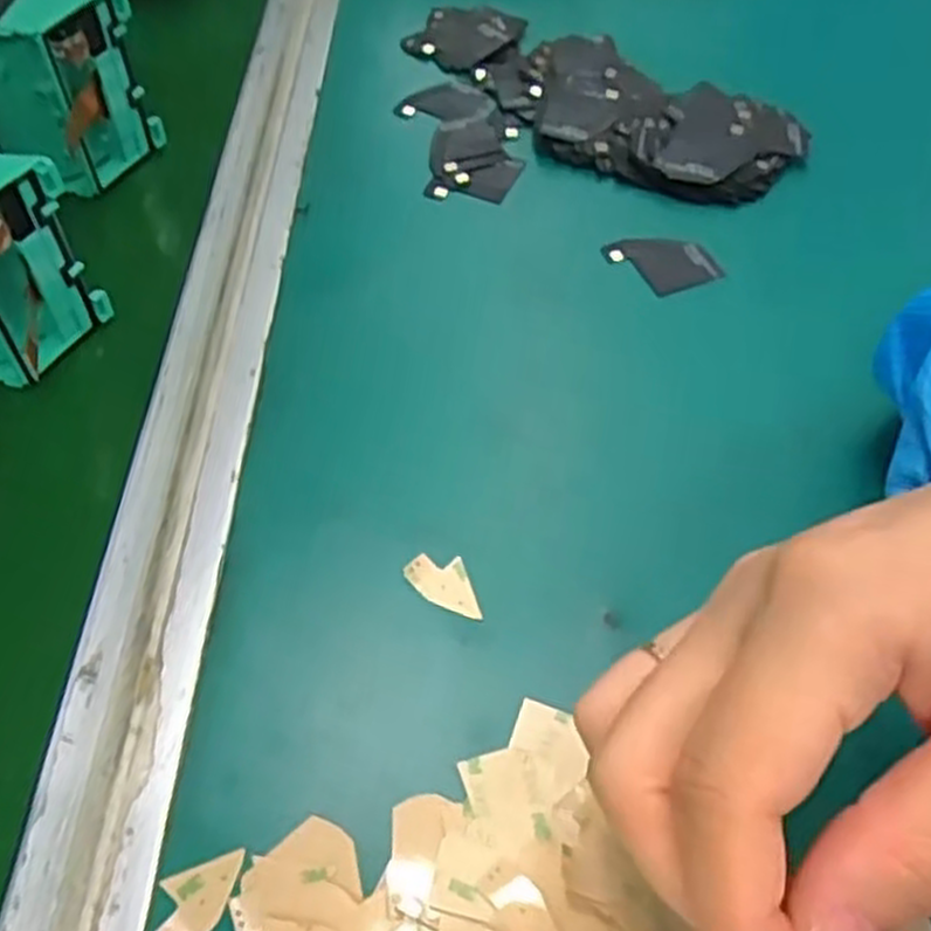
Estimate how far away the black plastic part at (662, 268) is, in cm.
34.7
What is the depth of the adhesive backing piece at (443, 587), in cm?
27.6
